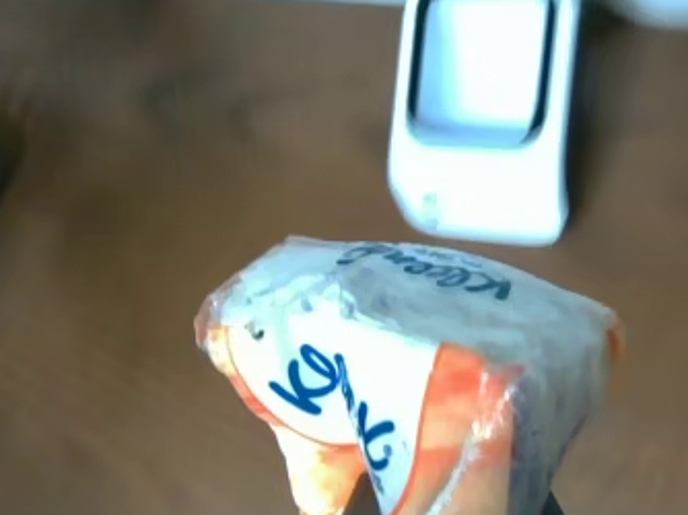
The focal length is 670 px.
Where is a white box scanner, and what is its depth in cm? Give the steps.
Location: (489, 36)
Edge pixels: (397, 90), (569, 102)
Apparent size = √((569 − 397)² + (102 − 90)²) = 172 px
True size ≈ 8.7 cm
Distance = focal length × true size / apparent size = 670 × 8.7 / 172 = 33.9 cm
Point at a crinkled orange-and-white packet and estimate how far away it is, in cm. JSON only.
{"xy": [417, 361], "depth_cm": 7.3}
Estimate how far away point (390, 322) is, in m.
0.078
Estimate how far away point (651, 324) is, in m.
0.338
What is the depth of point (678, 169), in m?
0.359
